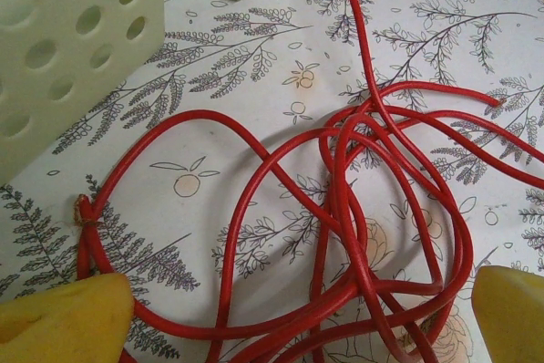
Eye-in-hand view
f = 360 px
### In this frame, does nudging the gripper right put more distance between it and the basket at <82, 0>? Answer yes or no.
Yes

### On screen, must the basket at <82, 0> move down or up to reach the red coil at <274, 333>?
Down

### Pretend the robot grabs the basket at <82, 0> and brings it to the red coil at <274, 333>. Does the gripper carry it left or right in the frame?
Right

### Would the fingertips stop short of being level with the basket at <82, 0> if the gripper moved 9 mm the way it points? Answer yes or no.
Yes

